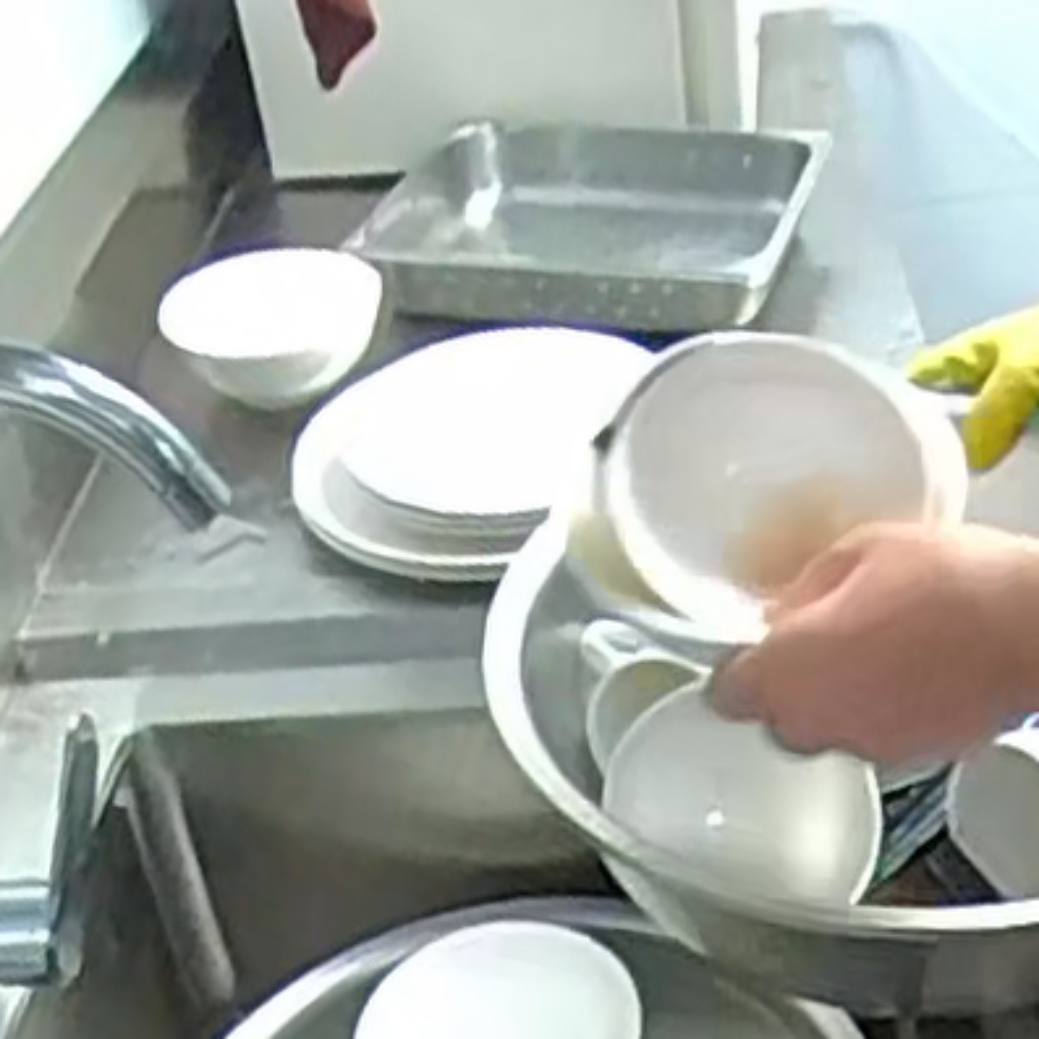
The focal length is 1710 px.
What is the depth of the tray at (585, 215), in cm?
133.5
